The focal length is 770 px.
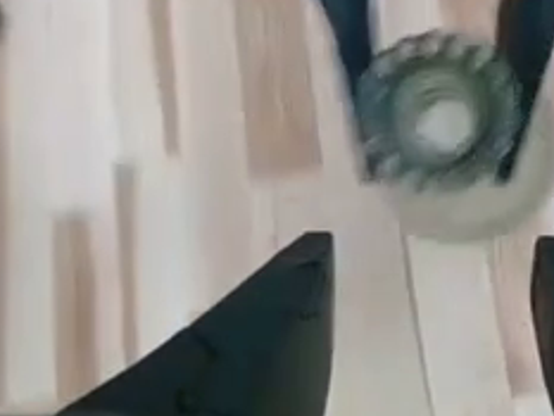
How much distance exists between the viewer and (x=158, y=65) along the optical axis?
514 mm

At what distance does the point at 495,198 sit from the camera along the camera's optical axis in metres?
0.442

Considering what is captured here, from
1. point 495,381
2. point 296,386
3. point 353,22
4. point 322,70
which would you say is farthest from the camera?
point 322,70

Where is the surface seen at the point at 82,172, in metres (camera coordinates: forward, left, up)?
(0.511, 0.123, 0.024)

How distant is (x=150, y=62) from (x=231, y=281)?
15.7cm

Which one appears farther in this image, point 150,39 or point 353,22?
point 150,39

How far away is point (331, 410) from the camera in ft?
1.452

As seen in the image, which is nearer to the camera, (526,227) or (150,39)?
(526,227)

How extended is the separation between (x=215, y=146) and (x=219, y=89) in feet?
0.126

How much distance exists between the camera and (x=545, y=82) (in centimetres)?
44.7

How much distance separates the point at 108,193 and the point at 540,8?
0.364 meters

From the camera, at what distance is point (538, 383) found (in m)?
0.417

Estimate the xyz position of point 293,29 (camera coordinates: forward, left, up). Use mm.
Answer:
(495, -11, 116)

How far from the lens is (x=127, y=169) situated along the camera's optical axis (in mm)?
504

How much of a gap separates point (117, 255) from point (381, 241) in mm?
164

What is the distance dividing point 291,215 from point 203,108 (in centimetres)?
9.3

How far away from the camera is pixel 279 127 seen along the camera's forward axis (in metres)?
0.484

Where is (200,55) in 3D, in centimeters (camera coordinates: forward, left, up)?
(50.8, 4.9, 10.0)

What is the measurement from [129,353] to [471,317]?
20.3 centimetres

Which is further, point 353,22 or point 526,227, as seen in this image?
point 526,227

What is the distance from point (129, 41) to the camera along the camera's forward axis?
523 millimetres

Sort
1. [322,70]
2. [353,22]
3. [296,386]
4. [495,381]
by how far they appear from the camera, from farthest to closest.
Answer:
[322,70] > [495,381] > [353,22] > [296,386]

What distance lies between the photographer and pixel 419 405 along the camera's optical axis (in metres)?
0.430
